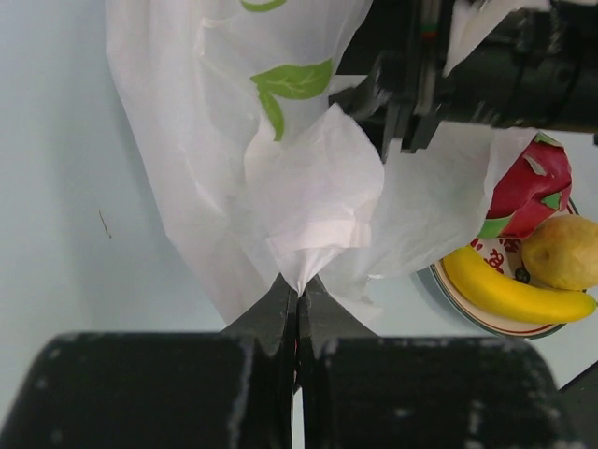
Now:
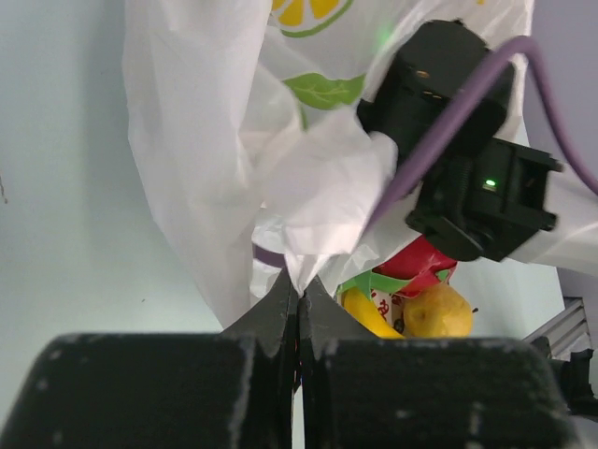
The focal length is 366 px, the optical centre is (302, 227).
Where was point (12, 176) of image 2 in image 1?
[108, 217]
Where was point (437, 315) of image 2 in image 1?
[564, 250]
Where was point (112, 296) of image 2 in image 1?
[208, 299]
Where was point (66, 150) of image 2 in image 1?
[142, 183]
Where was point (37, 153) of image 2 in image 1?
[121, 193]
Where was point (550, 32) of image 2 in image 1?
out of view
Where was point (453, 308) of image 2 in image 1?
[585, 237]
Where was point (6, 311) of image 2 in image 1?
[129, 327]
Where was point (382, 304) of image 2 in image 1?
[493, 255]
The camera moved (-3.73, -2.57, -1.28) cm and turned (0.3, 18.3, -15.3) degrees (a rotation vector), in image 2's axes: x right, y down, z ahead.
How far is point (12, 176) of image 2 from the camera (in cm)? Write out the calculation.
Match in image 1: (108, 217)
Lens distortion: small
With the camera's turn undone = (108, 217) rotated by (-0.3, -18.3, 15.3) degrees = (-65, 133)
Parallax in x = -65 - 12 = -77 px
Pixels from centre = -65 - 302 = -367 px
Depth = (focal length × move right - pixels from centre × move ahead) / parallax = (366 × (-3.73) - (-367) × (-1.28)) / (-77) = (-1365.18 - 469.76) / (-77) = -1834.94 / (-77) = 23.8 cm
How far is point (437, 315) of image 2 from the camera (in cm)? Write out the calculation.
Match in image 1: (564, 250)
Lens distortion: small
With the camera's turn undone = (564, 250) rotated by (-0.3, -18.3, 15.3) degrees = (405, 293)
Parallax in x = 405 - 437 = -32 px
Pixels from centre = 405 - 302 = 103 px
Depth = (focal length × move right - pixels from centre × move ahead) / parallax = (366 × (-3.73) - 103 × (-1.28)) / (-32) = (-1365.18 - (-131.84)) / (-32) = -1233.34 / (-32) = 38.5 cm
